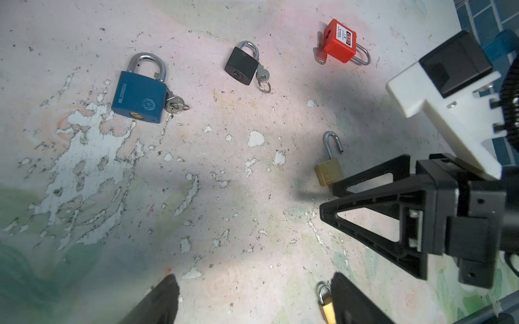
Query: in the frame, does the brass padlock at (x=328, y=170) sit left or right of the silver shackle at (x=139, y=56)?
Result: Right.
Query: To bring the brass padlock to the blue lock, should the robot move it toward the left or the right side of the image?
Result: Left.
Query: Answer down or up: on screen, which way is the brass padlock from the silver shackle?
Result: Down.
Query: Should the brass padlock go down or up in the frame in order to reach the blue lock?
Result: Up.
